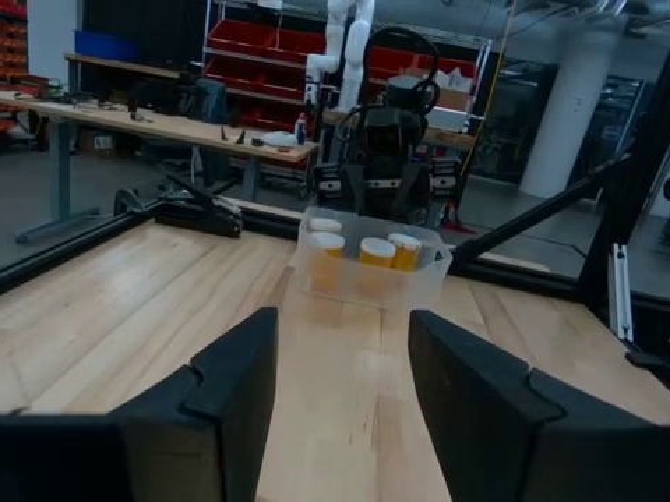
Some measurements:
1. How far away does pixel (511,23) sit from the point where this was shot? Tell me briefly.
Roughly 4.79 meters.
2. Out of pixel (10,80) and pixel (311,274), which is closer in? Tell me briefly.
Pixel (311,274), it seems.
3. I want to know how far pixel (605,130) is from the camera. Tell me briefly.
About 5.23 meters.
4. Please give distance of pixel (130,156) from pixel (147,53). Answer in a sentence.
I'd say 1.07 meters.
5. Range to pixel (130,156)? Tell me briefly.
Roughly 4.57 meters.
